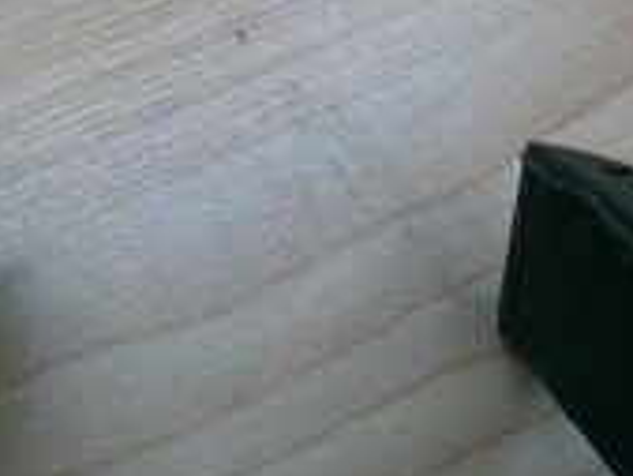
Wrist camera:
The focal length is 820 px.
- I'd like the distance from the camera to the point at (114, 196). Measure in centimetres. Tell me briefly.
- The z-distance from the camera to the point at (114, 196) is 10.8cm.
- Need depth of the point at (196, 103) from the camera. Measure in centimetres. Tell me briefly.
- Seen from the camera, the point at (196, 103) lies at a depth of 11.7cm.
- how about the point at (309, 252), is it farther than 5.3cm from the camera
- Yes.
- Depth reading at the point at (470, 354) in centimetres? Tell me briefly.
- The z-distance from the camera to the point at (470, 354) is 10.8cm.
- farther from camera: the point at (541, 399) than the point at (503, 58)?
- No.
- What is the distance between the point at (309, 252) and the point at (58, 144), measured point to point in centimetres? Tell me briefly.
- A straight line from the point at (309, 252) to the point at (58, 144) would be 3.8cm long.
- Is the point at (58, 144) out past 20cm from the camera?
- No.
